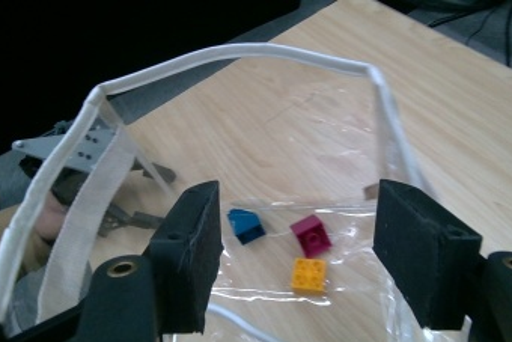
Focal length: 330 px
Which 3D move takes the dark blue square toy block @ (243, 219) to the red block @ (307, 229), stated as camera left/right, up/down and forward/back distances? A rough figure will do. 3 inches to the right; 0 inches down; 1 inch back
Is the measured width of the dark blue square toy block @ (243, 219) below 0.52 inches? no
Would the red block @ (307, 229) be narrow enough to fit between fingers spread 0.49 inches apart? no
